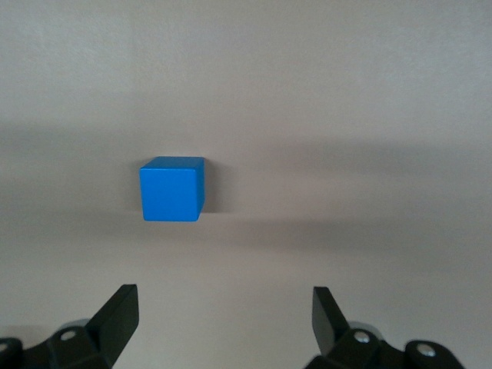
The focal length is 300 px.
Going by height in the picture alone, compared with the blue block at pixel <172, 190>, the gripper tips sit lower.
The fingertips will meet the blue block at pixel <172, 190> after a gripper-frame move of 5.3 cm left, 4.5 cm up and 9.9 cm forward.
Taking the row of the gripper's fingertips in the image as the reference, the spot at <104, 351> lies below it.
